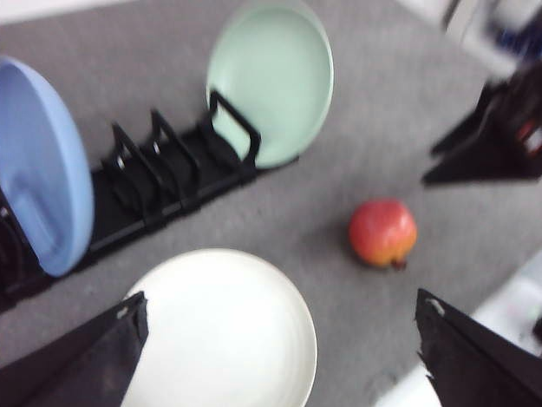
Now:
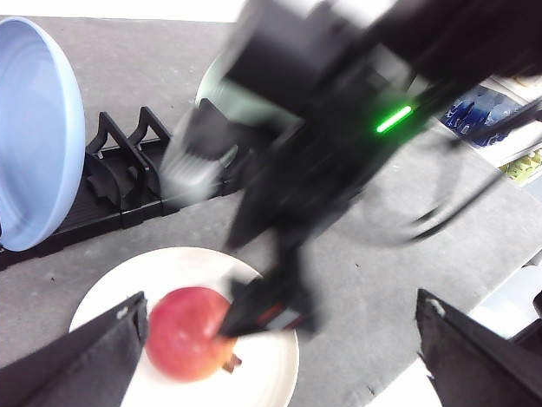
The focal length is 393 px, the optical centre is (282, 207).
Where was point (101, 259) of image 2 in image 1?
[131, 268]
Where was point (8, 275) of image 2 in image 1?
[52, 293]
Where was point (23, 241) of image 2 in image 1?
[58, 266]
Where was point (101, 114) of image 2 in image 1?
[113, 125]
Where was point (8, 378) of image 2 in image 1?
on the gripper
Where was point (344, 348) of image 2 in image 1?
[366, 337]
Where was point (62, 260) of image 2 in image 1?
[98, 273]
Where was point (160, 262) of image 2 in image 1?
[184, 269]
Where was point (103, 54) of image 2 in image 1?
[116, 44]
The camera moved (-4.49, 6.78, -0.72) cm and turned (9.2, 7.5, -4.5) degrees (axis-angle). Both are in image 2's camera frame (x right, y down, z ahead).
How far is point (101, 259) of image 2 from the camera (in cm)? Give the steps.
In image 1: (131, 268)
Lens distortion: small
With the camera's turn undone = (131, 268) rotated by (-9.2, -7.5, 4.5) degrees = (54, 325)
Disparity in y = 325 − 259 = 66 px
Pixels from centre = 325 − 207 = 118 px
Depth = (focal length × move down − pixels from centre × move ahead) / disparity = (393 × 6.78 − 118 × (-0.72)) / 66 = (2664.54 − (-84.96)) / 66 = 2749.5 / 66 = 41.7 cm
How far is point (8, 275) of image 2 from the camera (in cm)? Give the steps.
In image 1: (52, 293)
Lens distortion: small
With the camera's turn undone = (52, 293) rotated by (-9.2, -7.5, 4.5) degrees = (-47, 350)
Disparity in y = 350 − 275 = 75 px
Pixels from centre = 350 − 207 = 143 px
Depth = (focal length × move down − pixels from centre × move ahead) / disparity = (393 × 6.78 − 143 × (-0.72)) / 75 = (2664.54 − (-102.96)) / 75 = 2767.5 / 75 = 36.9 cm
